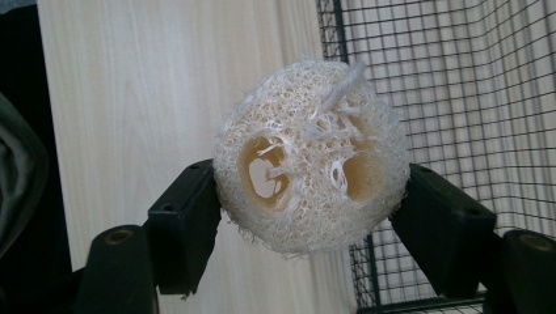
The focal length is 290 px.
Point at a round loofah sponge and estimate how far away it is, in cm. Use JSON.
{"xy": [311, 164], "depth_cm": 8.1}
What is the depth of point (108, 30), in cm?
25.1
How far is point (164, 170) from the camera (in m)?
0.249
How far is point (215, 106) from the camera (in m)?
0.250
